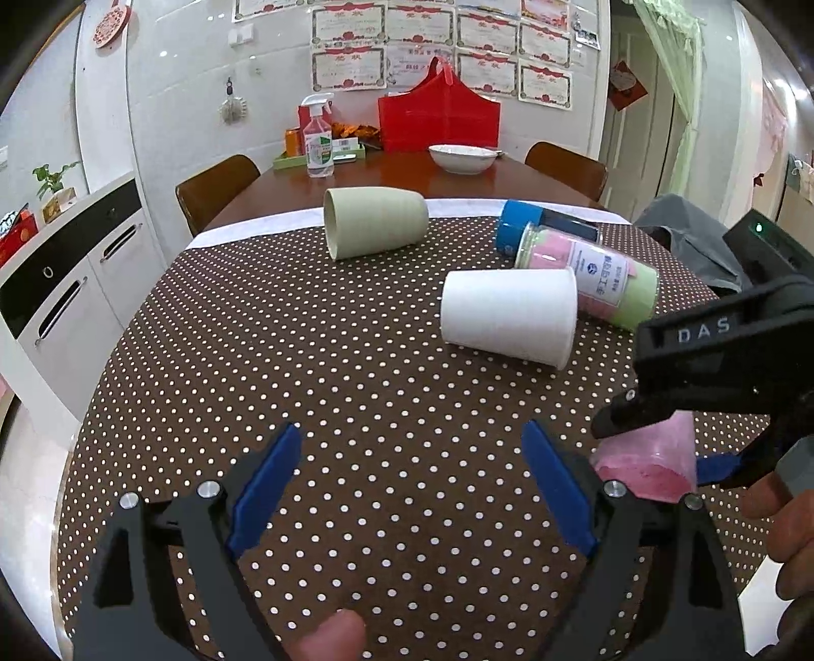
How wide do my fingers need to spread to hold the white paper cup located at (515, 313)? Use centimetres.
Something like 5.8 centimetres.
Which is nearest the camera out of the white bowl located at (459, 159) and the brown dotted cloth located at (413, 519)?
It's the brown dotted cloth.
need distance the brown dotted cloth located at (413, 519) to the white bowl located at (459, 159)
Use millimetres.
The distance is about 703 millimetres.
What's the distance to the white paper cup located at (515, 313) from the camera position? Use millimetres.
It's 189 millimetres away.
